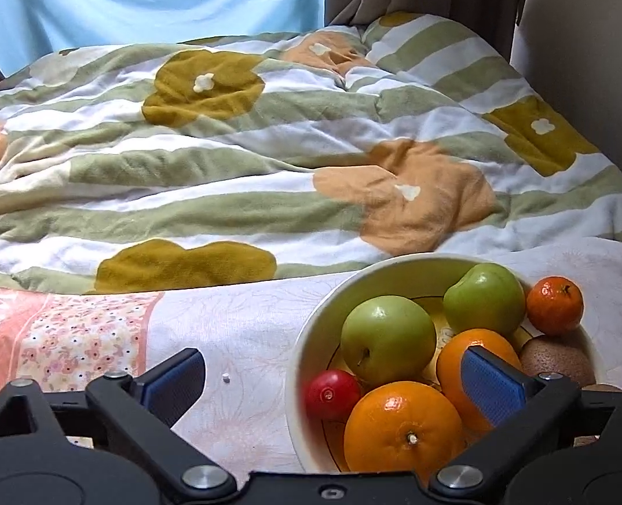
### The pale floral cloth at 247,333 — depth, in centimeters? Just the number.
28.9

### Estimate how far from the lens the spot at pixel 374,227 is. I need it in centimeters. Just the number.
60.0

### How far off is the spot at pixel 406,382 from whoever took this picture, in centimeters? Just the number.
21.0

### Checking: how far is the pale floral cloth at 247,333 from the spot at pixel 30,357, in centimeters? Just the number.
17.0

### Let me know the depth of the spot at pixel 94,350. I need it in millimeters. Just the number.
274

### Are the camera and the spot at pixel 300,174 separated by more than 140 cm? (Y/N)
N.

